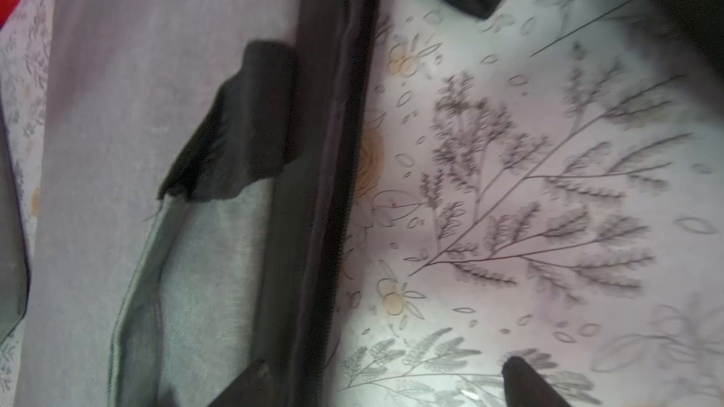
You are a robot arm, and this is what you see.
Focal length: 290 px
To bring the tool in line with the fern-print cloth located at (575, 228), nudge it right.
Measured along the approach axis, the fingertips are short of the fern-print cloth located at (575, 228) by 3.5 cm.
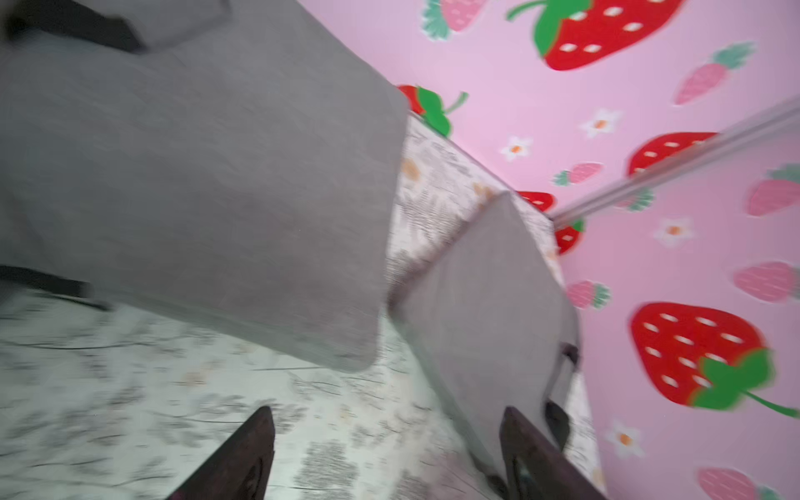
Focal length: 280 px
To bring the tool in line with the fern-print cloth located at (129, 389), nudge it left.
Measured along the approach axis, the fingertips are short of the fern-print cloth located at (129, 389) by 6.8 cm.
